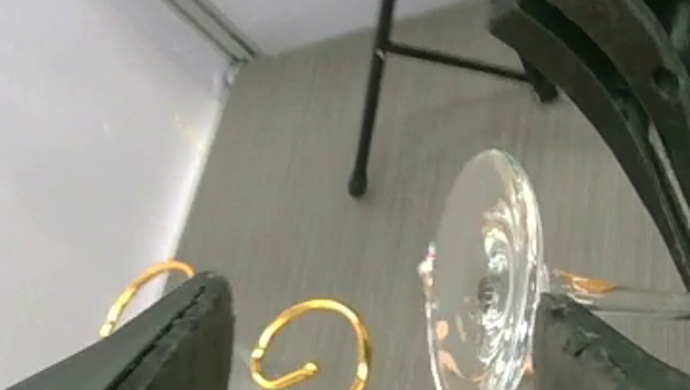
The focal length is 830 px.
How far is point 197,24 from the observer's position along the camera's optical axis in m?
1.043

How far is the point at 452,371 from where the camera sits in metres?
0.219

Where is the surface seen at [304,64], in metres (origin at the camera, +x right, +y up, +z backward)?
(-0.046, 0.153, -0.984)

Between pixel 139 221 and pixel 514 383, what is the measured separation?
31.57 inches

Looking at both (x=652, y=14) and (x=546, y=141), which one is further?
(x=546, y=141)

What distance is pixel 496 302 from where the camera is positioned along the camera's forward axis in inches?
7.92

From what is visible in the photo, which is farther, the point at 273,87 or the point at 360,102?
the point at 273,87

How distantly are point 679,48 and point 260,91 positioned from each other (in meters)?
0.833

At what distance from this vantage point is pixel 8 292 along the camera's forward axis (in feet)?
2.672

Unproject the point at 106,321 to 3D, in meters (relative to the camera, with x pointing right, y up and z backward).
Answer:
(-0.250, -0.134, -0.893)

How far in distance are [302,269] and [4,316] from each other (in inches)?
11.23

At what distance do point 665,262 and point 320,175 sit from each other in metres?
0.384

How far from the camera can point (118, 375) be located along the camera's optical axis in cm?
9.7

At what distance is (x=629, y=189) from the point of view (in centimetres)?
64.2

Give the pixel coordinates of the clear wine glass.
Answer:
(487, 289)

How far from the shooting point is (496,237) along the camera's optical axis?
201 mm

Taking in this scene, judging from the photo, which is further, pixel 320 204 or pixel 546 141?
pixel 320 204

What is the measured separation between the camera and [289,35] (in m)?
1.050
